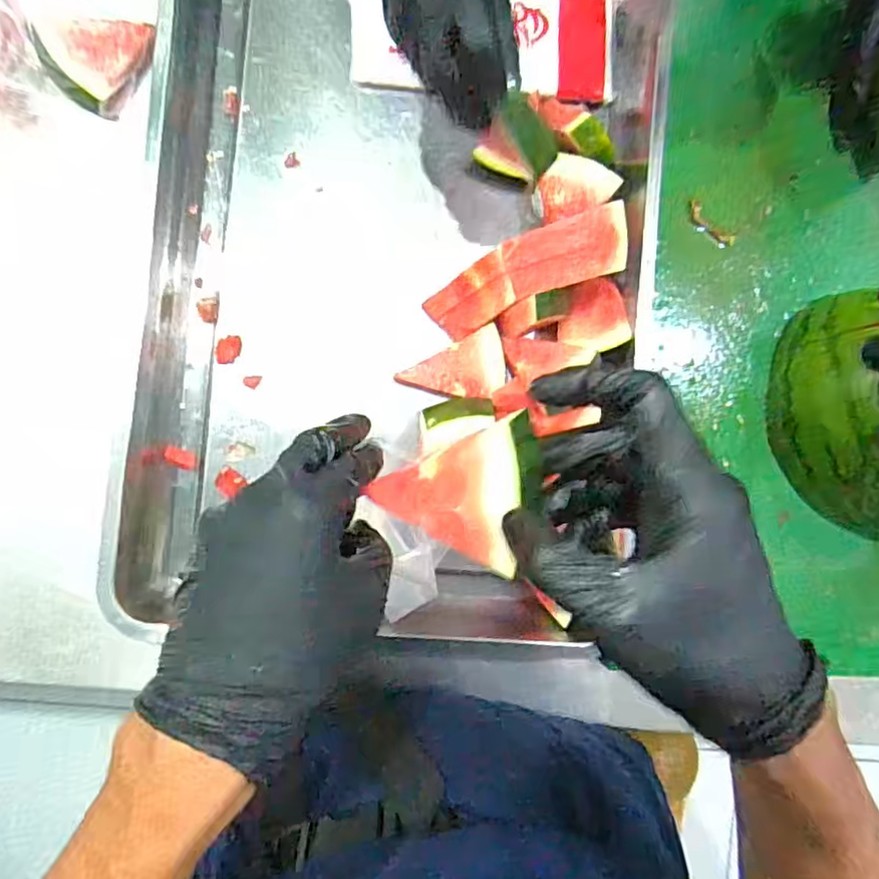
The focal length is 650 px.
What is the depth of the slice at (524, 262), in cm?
49.2
